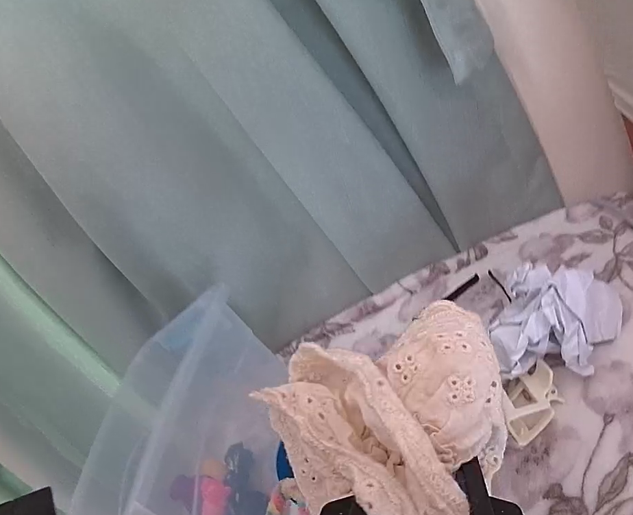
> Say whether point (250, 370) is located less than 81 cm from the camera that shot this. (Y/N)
Y
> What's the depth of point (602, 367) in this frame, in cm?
Maybe 24.3 cm.
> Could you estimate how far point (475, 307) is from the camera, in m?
It's 0.388 m away.
